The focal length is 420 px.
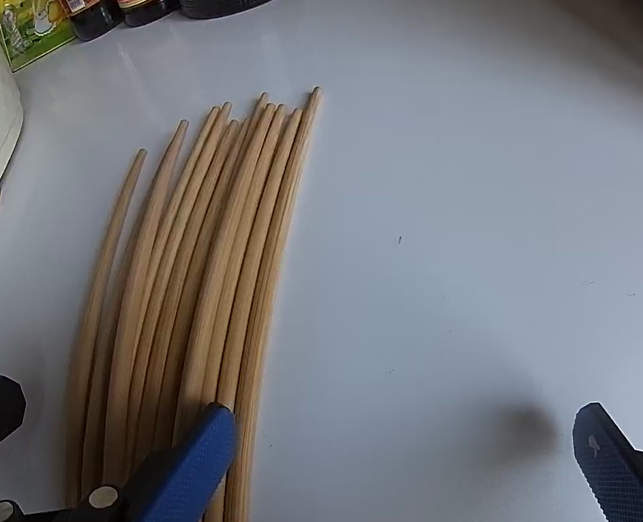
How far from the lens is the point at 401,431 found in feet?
0.373

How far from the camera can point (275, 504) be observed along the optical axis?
0.109 metres

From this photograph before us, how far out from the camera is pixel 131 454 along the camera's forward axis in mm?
119

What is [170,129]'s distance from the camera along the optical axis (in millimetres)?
208

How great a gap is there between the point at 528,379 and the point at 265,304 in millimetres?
88

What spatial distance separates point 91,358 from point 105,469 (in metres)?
0.047

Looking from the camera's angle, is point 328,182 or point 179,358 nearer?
point 179,358

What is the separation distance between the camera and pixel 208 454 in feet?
0.316

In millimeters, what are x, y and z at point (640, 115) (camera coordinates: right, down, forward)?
(159, -82, 161)

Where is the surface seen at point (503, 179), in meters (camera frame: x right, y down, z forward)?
(0.070, -0.034, 0.152)

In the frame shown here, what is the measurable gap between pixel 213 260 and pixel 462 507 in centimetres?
11.2

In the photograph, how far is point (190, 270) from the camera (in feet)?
0.495

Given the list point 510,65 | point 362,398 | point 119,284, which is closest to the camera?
point 362,398

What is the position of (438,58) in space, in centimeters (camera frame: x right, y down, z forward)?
(5.7, -11.0, 20.0)

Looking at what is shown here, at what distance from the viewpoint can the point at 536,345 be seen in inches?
4.63

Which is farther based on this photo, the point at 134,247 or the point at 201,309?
the point at 134,247

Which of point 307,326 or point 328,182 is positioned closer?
point 307,326

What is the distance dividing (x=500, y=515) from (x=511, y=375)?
4.4cm

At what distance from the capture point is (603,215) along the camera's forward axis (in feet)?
0.447

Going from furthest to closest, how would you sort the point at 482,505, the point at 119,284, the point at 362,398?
the point at 119,284 > the point at 362,398 > the point at 482,505

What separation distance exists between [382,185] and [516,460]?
0.360 ft

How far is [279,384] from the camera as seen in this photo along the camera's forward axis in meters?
0.128

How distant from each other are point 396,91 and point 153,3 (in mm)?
255
